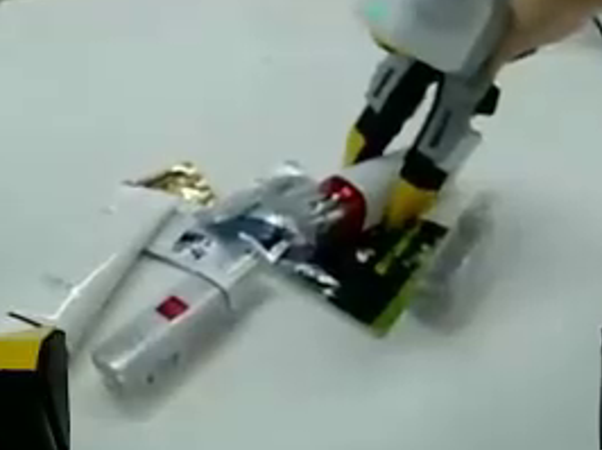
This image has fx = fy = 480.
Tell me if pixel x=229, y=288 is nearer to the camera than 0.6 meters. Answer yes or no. yes
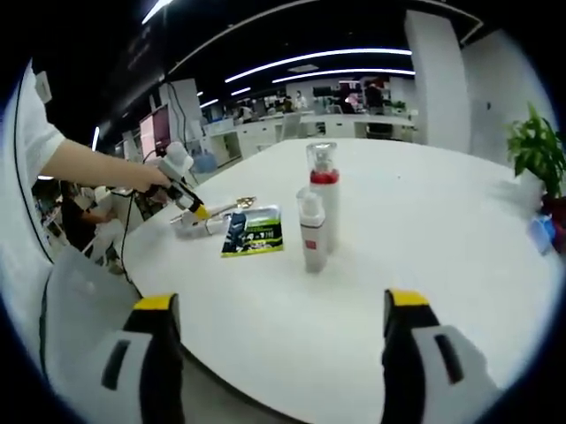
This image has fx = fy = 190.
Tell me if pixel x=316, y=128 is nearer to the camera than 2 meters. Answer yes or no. no
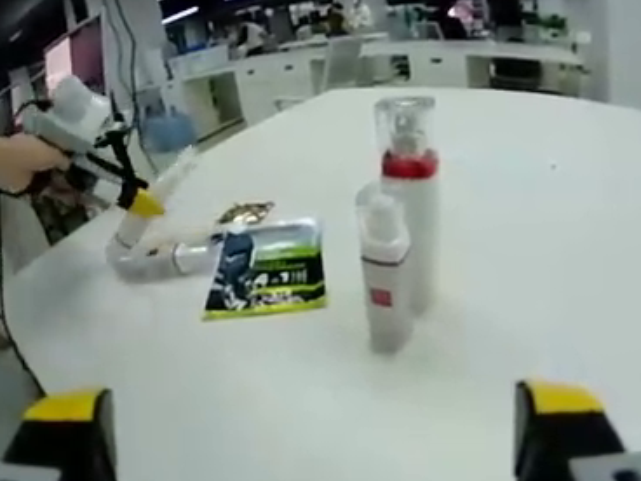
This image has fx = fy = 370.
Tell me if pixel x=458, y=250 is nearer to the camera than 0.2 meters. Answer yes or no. no
